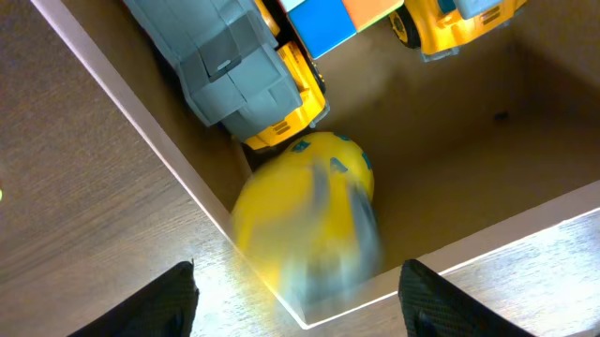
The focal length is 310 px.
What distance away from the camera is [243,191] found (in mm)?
153

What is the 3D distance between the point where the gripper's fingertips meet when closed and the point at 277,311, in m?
0.22

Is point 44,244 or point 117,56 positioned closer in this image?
point 117,56

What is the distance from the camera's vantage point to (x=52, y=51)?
203 millimetres

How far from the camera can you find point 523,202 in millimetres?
146

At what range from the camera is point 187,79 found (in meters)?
0.14

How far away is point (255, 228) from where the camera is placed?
0.13 m

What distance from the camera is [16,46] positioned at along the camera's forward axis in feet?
0.66

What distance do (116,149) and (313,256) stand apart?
18.2cm

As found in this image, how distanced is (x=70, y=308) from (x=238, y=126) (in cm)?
29.1

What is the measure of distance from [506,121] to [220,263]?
25.0cm

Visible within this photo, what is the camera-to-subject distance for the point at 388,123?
214mm

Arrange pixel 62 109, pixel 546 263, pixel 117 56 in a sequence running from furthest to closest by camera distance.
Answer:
1. pixel 546 263
2. pixel 62 109
3. pixel 117 56

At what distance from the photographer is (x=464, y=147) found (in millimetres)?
213

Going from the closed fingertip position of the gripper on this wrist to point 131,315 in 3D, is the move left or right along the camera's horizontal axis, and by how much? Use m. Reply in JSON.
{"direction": "left", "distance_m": 0.034}

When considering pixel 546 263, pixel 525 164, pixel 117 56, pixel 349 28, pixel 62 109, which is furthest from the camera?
pixel 546 263

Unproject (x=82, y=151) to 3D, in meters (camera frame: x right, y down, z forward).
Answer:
(-0.168, -0.014, 0.231)

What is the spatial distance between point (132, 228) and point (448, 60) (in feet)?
0.90

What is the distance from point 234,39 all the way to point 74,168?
0.19 meters

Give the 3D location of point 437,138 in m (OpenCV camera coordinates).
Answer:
(0.097, -0.022, 0.217)

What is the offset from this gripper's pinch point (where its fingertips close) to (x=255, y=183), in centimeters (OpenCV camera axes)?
(-2.1, -2.7, 5.4)

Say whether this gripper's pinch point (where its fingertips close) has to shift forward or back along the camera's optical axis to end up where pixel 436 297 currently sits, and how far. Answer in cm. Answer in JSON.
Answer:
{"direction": "back", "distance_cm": 2.4}

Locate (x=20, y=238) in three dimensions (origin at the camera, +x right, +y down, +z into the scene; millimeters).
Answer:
(-246, 60, 264)

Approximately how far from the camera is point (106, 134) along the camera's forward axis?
8.85 inches

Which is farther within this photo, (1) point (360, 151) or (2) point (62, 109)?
(2) point (62, 109)

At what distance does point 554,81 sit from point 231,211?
7.85 inches

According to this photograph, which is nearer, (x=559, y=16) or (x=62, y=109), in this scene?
(x=559, y=16)
